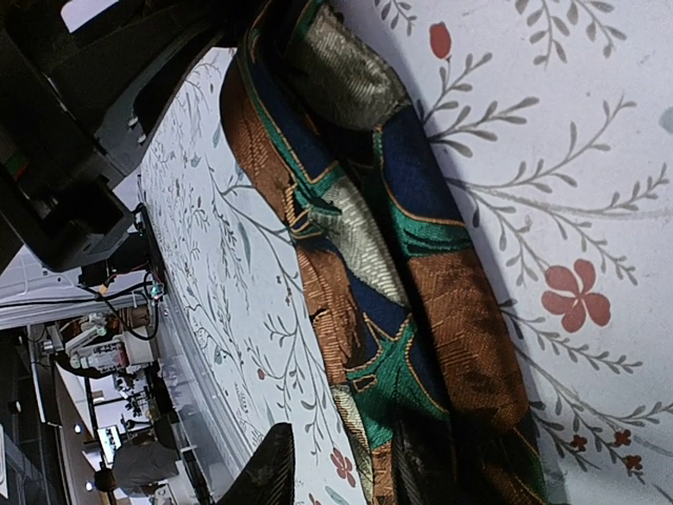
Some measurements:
Question: How far does the camera sit from the spot at pixel x=429, y=368, in millimeters? No need to be exact. Don't use digits.
Answer: seventy-eight millimetres

Question: If I'm looking through this camera, how far away is the spot at pixel x=70, y=460, in millimeters? No need to be exact. Don't use digits.
Answer: two thousand eight hundred fourteen millimetres

Question: checking depth order, the spot at pixel x=107, y=440 or the spot at pixel x=107, y=240 nearer the camera?
Answer: the spot at pixel x=107, y=240

Question: Which one's nearer, the spot at pixel x=339, y=332 or the spot at pixel x=473, y=442?
Answer: the spot at pixel x=473, y=442

Question: Find the real distance, not the image one, between the spot at pixel x=107, y=440 and the spot at pixel x=339, y=332. Report lengths in millimeters. No need to be exact. Don't use digits.
Answer: four thousand seventy-five millimetres

Question: How far is the spot at pixel x=533, y=432 from where the picture was taken, in millimeters? No need to be exact. Don't use digits.
Answer: sixty-five millimetres

